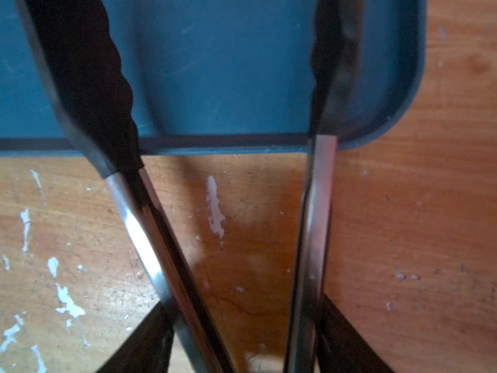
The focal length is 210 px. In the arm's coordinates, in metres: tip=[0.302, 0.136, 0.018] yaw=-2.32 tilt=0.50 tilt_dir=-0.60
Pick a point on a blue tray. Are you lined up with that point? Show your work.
Blue tray: at (216, 70)
Where the gripper would land: (246, 293)
Gap right in the picture: about -0.015 m
Gap up in the picture: about 0.100 m
Picture right, in the arm's axes = (cos(yaw), sin(yaw)) = (cos(-2.32), sin(-2.32)) = (-0.681, -0.732)
Picture up, in the arm's axes = (-sin(yaw), cos(yaw)) = (0.732, -0.681)
Move = gap right * picture right + gap up * picture up = -0.015 * (-0.681, -0.732) + 0.100 * (0.732, -0.681) = (0.083, -0.057) m
New position = tip + move = (0.302, 0.136) + (0.083, -0.057) = (0.385, 0.079) m
Distance to move = sqrt(0.083^2 + (-0.057)^2) = 0.101 m
Lined up (within 0.02 m)? 0.101 >= 0.02, so no
